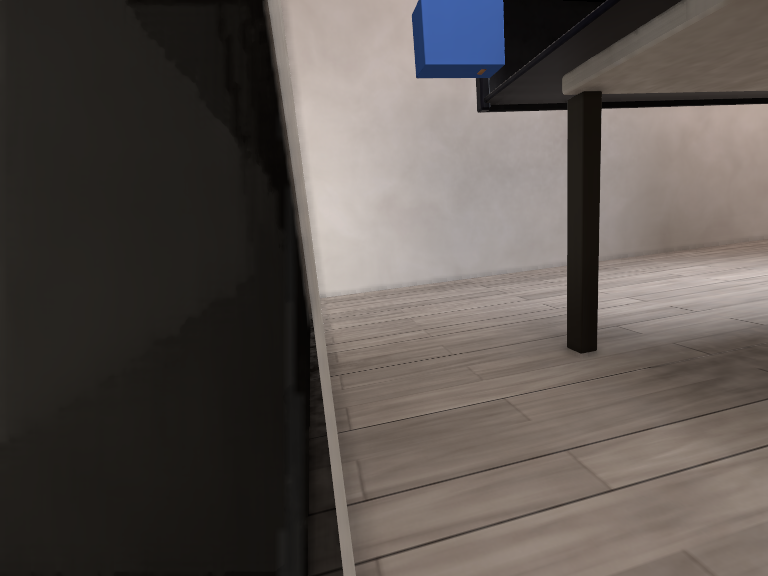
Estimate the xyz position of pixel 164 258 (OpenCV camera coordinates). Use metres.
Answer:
(-0.091, -0.012, 0.138)

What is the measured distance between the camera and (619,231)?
8.832ft

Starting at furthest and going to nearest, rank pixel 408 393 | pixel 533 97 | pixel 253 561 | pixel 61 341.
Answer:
pixel 533 97 > pixel 408 393 > pixel 253 561 > pixel 61 341

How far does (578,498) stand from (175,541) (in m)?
0.579

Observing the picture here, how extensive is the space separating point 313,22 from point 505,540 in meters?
2.554

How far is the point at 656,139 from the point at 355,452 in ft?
10.875

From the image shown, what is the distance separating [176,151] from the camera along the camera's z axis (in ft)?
0.549

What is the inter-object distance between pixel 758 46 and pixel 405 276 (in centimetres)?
183.5

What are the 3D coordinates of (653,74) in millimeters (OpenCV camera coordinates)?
(653, -517, 810)

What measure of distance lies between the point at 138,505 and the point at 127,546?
0.010 metres

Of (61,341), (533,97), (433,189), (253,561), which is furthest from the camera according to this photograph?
(433,189)

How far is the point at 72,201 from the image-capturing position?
89 mm

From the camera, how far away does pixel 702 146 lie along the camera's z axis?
2.734m

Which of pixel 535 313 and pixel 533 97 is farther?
pixel 535 313

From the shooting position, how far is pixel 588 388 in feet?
2.652

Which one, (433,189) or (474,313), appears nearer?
(474,313)

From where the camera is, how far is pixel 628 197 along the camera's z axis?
8.729ft

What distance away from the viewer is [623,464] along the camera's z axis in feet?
1.841

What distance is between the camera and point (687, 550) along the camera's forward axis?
0.414 meters

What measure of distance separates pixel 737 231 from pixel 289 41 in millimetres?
3930

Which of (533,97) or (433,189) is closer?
(533,97)

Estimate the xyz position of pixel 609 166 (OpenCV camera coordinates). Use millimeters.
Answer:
(1742, -939, 2582)

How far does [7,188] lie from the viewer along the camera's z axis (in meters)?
0.070
